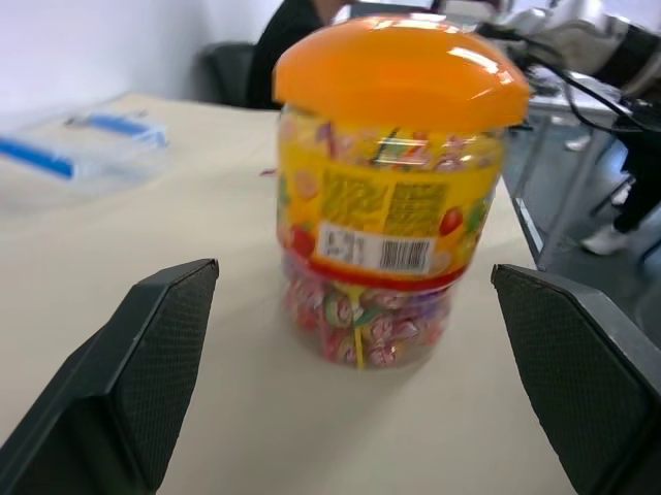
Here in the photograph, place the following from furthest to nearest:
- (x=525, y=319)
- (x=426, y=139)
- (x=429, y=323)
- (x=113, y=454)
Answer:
(x=429, y=323) → (x=426, y=139) → (x=525, y=319) → (x=113, y=454)

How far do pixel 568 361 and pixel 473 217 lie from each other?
143 millimetres

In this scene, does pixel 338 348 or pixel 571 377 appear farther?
pixel 338 348

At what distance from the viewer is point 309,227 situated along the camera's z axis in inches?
8.46

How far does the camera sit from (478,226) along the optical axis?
215 millimetres

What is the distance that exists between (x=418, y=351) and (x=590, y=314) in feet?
0.642

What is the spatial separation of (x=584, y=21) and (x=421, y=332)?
1.070 feet

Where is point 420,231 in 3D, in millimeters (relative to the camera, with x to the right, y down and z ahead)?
(44, -8, 197)

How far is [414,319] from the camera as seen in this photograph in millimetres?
237

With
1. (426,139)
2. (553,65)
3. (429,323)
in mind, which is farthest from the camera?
(553,65)

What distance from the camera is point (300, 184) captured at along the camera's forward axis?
0.208 metres

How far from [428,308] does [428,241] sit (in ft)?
0.171

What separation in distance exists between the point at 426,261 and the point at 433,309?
0.045 m

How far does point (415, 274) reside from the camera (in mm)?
213

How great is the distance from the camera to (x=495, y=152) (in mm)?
187

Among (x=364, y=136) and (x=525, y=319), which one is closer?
(x=525, y=319)

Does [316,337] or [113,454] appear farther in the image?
[316,337]

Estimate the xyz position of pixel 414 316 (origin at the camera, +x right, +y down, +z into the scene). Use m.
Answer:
(0.049, 0.039, 0.235)

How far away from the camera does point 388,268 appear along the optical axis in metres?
0.210

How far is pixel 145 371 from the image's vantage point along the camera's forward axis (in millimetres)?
63

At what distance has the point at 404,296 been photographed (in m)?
0.222

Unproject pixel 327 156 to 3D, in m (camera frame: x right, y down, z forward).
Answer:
(-0.001, -0.043, 0.188)

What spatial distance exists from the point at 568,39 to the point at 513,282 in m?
0.382
